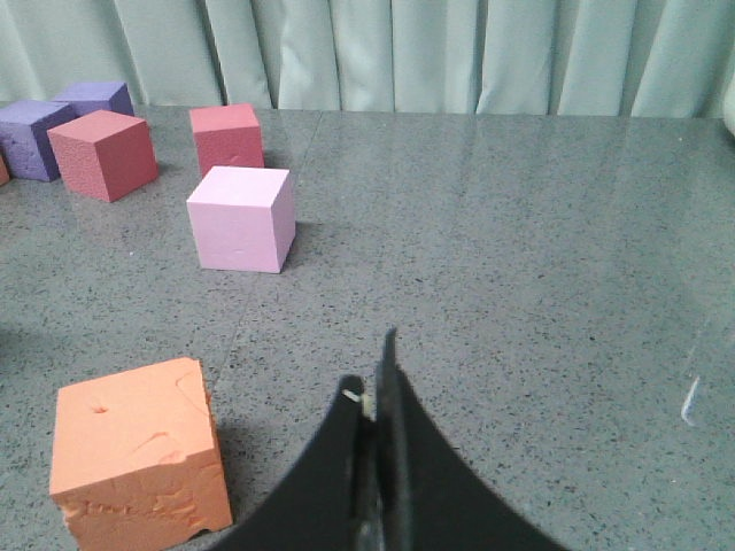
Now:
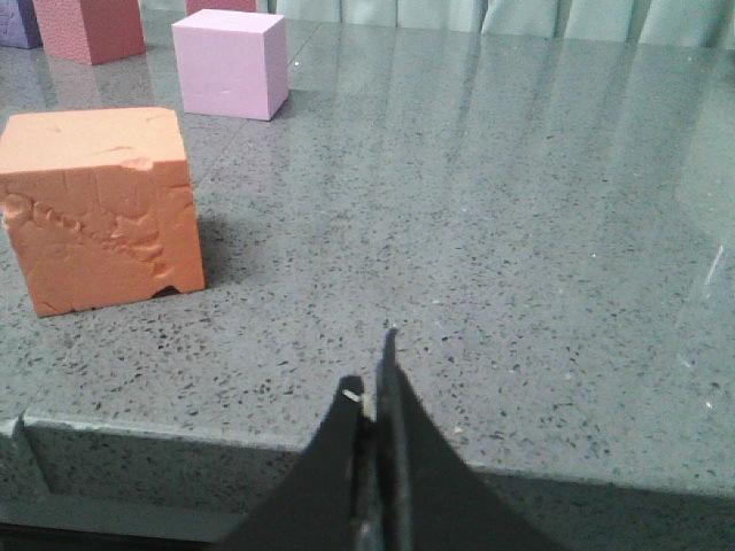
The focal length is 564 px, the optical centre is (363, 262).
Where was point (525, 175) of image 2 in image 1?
[517, 335]
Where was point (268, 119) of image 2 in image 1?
[278, 272]
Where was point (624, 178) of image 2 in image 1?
[609, 333]
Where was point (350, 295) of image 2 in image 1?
hidden
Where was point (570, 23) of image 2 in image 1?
[563, 100]
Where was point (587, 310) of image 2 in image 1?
[572, 529]
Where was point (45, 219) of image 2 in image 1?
[98, 512]
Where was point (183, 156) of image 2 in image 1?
[211, 442]
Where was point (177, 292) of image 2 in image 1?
[209, 531]
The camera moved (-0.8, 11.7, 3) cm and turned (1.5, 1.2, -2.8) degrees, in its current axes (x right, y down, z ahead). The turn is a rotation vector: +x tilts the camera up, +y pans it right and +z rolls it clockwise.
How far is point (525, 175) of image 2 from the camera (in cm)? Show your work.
In image 1: (517, 335)
Lens distortion: small
Without the rotation = (517, 335) rotated by (-1.5, -1.2, 2.8) degrees = (501, 357)
Parallax in y = 357 - 175 = 182 px
Pixels from centre = 357 - 262 = 95 px
Depth = (focal length × move down - pixels from centre × move ahead) / parallax = (564 × 11.7 - 95 × 3) / 182 = (6598.8 - 285) / 182 = 6313.8 / 182 = 34.7 cm
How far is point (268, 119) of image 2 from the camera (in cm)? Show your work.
In image 1: (278, 272)
Lens distortion: small
Without the rotation = (278, 272) rotated by (-1.5, -1.2, 2.8) degrees = (265, 282)
Parallax in y = 282 - 119 = 163 px
Pixels from centre = 282 - 262 = 20 px
Depth = (focal length × move down - pixels from centre × move ahead) / parallax = (564 × 11.7 - 20 × 3) / 163 = (6598.8 - 60) / 163 = 6538.8 / 163 = 40.1 cm
